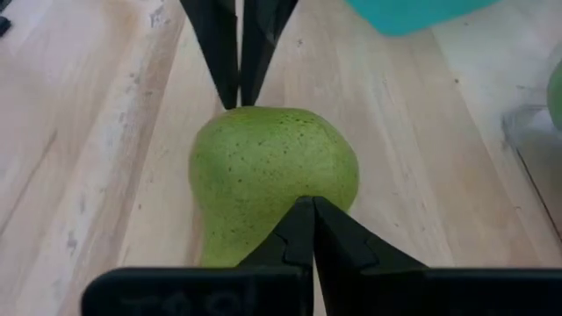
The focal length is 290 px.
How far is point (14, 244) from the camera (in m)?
0.16
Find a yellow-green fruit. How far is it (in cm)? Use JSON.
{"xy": [272, 154], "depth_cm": 11.5}
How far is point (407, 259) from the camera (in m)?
0.06
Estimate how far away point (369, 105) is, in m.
0.22
